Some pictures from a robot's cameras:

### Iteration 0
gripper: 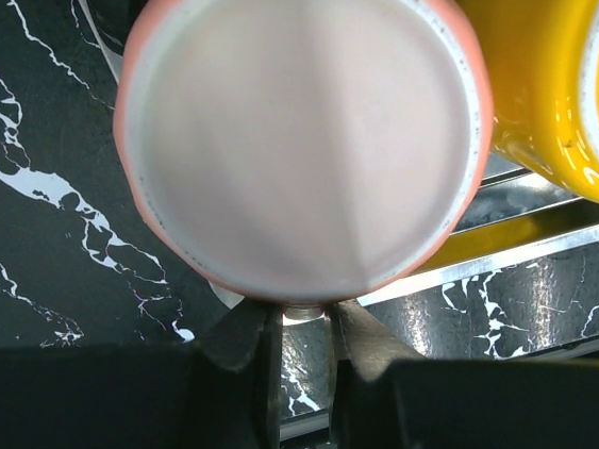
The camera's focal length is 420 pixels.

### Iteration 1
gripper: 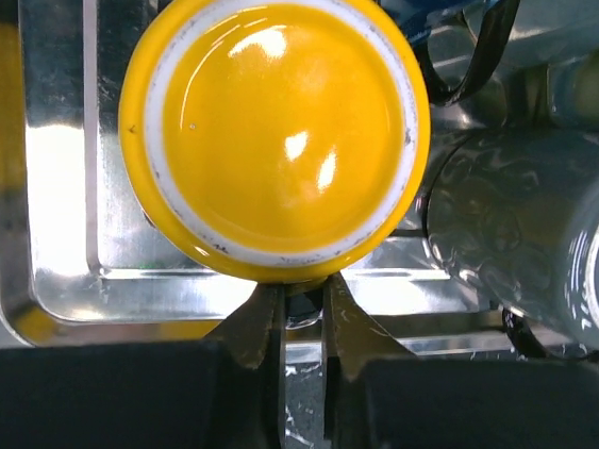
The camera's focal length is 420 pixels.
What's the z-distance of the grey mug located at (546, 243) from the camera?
about 5.6 inches

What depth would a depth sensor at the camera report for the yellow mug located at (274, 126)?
about 4.2 inches

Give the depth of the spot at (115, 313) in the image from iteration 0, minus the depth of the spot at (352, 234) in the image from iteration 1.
3.8 inches

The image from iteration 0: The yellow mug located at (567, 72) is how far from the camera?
about 3.3 inches

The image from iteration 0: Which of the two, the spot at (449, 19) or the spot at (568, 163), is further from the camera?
the spot at (568, 163)

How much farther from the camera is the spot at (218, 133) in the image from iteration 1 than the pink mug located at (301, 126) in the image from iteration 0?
1.0 inches

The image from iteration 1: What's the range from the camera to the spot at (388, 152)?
about 4.4 inches

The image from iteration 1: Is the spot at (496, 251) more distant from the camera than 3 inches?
yes

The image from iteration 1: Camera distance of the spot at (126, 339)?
about 7.4 inches

